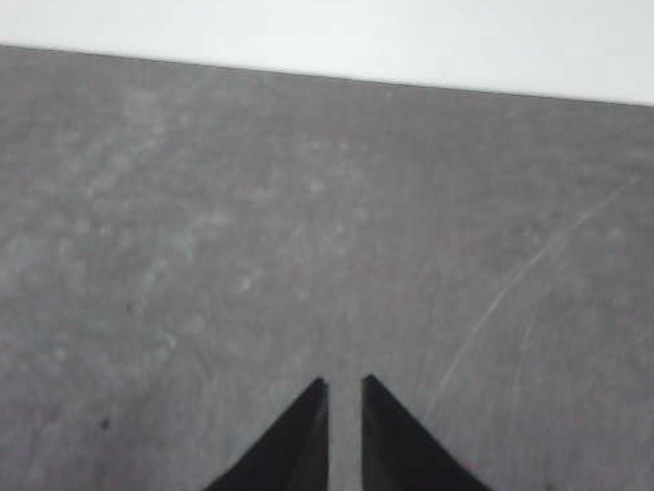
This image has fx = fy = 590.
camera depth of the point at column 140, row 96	606 mm
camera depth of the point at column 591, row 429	284 mm
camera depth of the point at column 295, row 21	666 mm
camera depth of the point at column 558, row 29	639 mm
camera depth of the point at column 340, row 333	330 mm
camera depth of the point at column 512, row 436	278 mm
